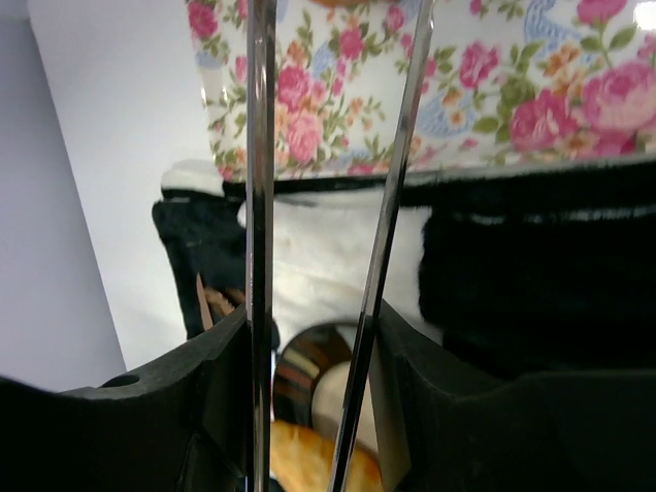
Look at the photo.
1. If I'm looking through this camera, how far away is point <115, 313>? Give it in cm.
62.1 cm.
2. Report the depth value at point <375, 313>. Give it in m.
0.119 m.
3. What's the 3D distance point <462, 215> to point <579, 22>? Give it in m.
0.088 m.
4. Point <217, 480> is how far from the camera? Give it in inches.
3.0 in.
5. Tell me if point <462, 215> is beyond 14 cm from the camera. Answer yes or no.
Yes.
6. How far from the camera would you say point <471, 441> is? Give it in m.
0.043 m.
